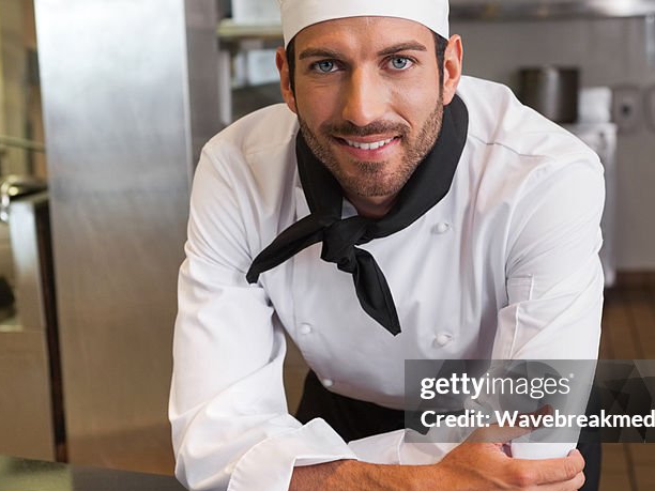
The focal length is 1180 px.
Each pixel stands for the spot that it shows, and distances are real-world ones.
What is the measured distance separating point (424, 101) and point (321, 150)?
0.55 ft

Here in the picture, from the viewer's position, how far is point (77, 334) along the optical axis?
3.42 m

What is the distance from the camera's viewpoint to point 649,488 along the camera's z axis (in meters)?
3.96

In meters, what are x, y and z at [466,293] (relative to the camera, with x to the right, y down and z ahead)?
(0.22, 0.08, 1.91)

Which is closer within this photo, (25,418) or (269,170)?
(269,170)

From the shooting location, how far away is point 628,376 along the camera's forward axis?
1643mm

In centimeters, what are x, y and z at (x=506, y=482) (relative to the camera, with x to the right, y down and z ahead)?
(22, 30, 147)

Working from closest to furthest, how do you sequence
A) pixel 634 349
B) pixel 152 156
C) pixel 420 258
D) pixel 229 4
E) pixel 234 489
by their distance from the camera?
1. pixel 234 489
2. pixel 420 258
3. pixel 152 156
4. pixel 229 4
5. pixel 634 349

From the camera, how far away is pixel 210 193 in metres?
1.93

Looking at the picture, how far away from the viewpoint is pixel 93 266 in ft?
11.1

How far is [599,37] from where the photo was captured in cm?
687

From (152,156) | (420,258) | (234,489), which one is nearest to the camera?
(234,489)

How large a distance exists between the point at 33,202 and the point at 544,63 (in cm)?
418

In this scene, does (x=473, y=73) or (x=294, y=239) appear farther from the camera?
(x=473, y=73)

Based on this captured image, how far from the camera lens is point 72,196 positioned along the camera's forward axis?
3.35 metres

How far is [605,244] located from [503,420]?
5.18m

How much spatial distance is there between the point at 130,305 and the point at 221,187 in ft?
5.01

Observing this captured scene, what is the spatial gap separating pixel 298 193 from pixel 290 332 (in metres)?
0.23

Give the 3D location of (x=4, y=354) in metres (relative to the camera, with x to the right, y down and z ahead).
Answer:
(-0.97, 0.33, 3.50)

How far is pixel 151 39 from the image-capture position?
10.6ft

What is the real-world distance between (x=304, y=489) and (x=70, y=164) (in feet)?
6.44

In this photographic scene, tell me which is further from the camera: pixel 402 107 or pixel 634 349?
pixel 634 349

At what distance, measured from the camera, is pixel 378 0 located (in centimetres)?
168
